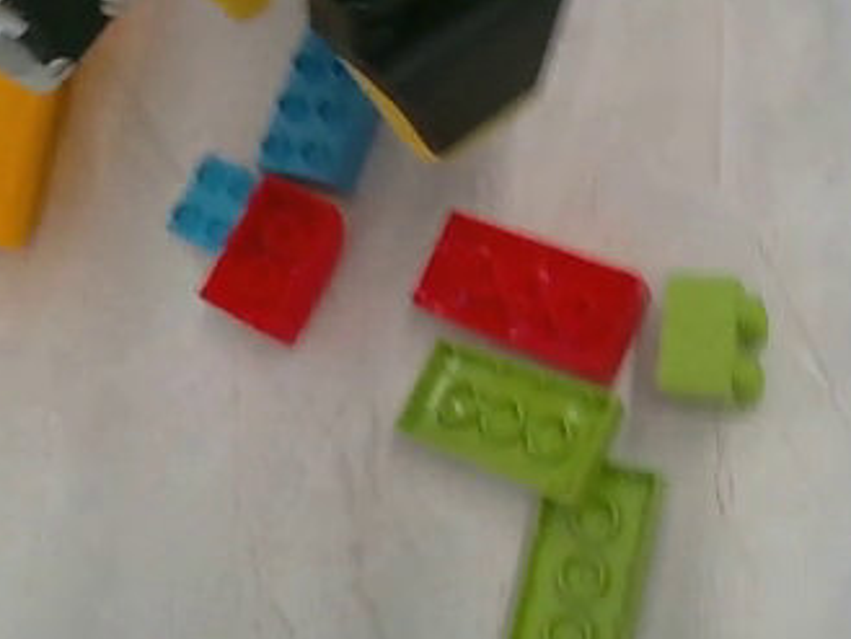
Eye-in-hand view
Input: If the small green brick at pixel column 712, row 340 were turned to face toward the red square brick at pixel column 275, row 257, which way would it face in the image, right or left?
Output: left
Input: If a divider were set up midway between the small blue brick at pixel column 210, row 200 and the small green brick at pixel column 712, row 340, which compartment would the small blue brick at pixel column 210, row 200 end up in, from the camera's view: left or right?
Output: left
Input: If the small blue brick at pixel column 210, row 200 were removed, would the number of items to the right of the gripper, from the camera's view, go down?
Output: no
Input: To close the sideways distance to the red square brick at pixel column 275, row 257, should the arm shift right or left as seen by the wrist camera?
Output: left
